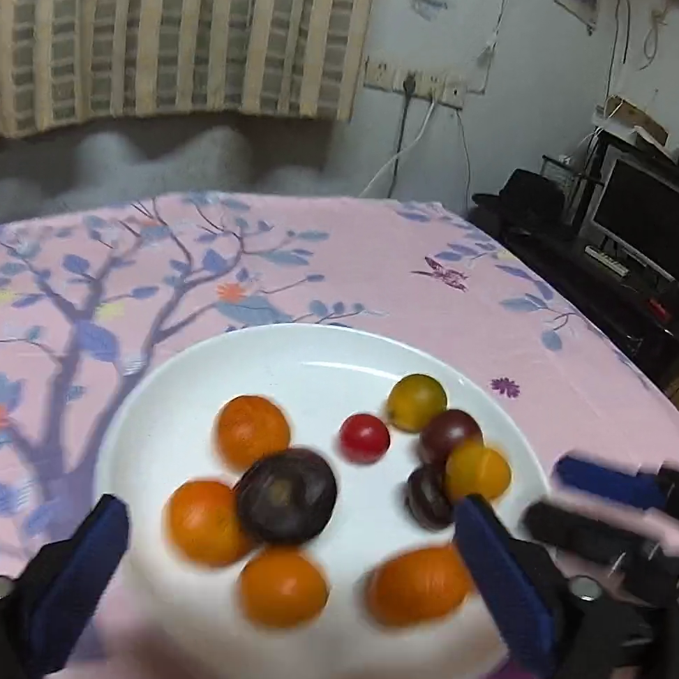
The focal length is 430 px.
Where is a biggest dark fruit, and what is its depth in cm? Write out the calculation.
Position in the image: (287, 496)
Edge pixels: (237, 515), (336, 482)
Size in the image = √((336 - 237)² + (515 - 482)²) = 104 px
Physical size ≈ 4.4 cm
Distance = focal length · physical size / size in the image = 430 · 4.4 / 104 = 18.2 cm
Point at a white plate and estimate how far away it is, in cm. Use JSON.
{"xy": [325, 373], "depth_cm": 30.3}
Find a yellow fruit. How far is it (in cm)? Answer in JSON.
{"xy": [419, 398], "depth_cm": 26.4}
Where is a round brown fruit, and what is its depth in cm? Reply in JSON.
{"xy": [426, 499], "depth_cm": 21.4}
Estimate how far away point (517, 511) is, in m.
0.227
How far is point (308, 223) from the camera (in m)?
0.526
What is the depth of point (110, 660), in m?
0.153
